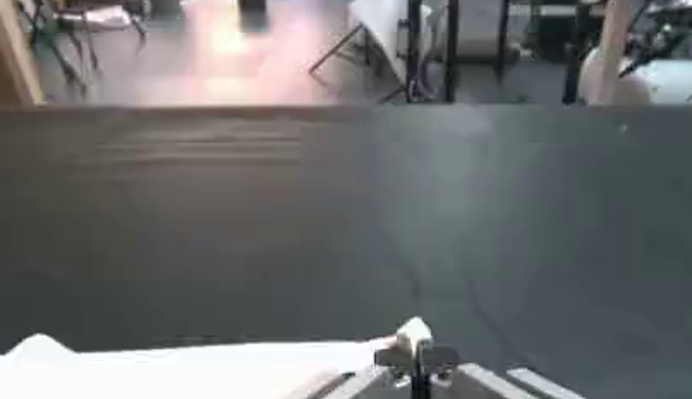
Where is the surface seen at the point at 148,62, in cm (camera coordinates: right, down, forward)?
(-127.0, -87.9, 374.7)

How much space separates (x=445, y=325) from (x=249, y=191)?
172 millimetres

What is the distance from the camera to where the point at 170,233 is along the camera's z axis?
328 millimetres

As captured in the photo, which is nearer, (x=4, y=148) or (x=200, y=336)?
(x=200, y=336)

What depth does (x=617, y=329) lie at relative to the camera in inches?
9.37

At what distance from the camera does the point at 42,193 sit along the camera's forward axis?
1.244 feet

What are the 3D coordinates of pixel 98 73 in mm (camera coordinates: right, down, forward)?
(-1505, -768, 3556)

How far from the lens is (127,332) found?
255 millimetres

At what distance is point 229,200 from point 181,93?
303.4cm

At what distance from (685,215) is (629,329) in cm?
12.2

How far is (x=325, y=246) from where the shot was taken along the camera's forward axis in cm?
30.8

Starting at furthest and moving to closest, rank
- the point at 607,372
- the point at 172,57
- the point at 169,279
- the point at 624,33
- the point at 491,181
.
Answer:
the point at 172,57
the point at 624,33
the point at 491,181
the point at 169,279
the point at 607,372

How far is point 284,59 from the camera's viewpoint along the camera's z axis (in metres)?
3.768

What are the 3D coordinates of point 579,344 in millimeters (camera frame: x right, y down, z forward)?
(101, 62, 232)

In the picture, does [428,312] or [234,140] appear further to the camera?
[234,140]

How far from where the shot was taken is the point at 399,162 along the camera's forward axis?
39.9 centimetres

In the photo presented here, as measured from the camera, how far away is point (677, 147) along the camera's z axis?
406mm

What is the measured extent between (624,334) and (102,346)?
228 millimetres

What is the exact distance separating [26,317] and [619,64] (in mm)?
1576

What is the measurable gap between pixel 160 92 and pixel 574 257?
323.4 cm

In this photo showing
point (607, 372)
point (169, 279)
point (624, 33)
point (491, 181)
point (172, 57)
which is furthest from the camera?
point (172, 57)

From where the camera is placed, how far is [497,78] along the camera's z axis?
328.4 cm

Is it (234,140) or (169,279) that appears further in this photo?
(234,140)
